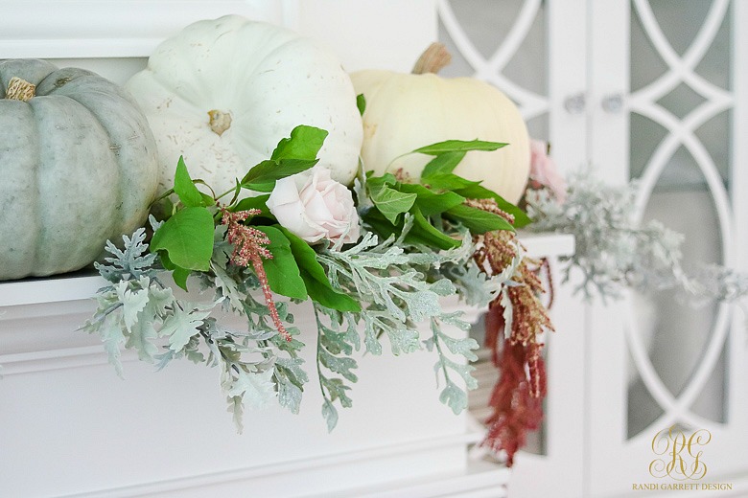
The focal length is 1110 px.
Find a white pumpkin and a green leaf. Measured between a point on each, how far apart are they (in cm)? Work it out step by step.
White pumpkin: at (245, 100), depth ≈ 117.8 cm
Green leaf: at (458, 147), depth ≈ 118.3 cm
Gap in the image plane ≈ 23.3 cm
Depth gap = 118.3 - 117.8 = 0.5 cm
Straight-line distance = √(gap in the image plane² + depth gap²) = √(23.3² + 0.5²) = 23.3 cm
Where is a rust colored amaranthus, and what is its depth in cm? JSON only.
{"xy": [514, 343], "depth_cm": 121.8}
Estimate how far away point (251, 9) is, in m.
1.322
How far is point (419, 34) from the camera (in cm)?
142.8
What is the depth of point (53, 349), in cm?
114.4
